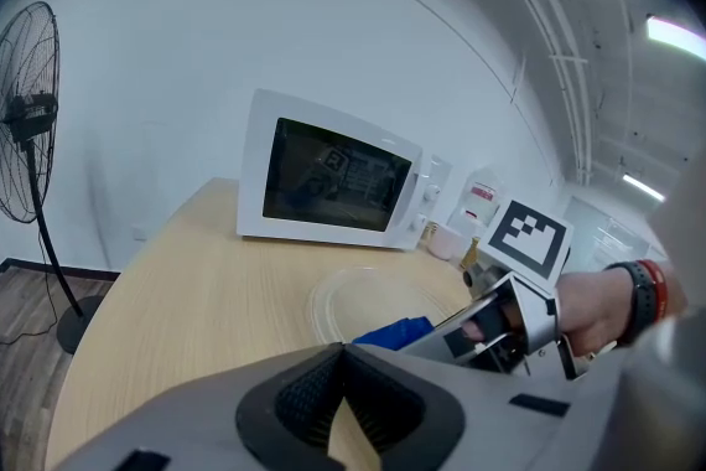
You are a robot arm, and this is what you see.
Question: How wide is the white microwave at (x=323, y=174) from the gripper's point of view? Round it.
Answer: 24cm

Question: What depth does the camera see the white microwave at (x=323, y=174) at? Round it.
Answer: 32cm

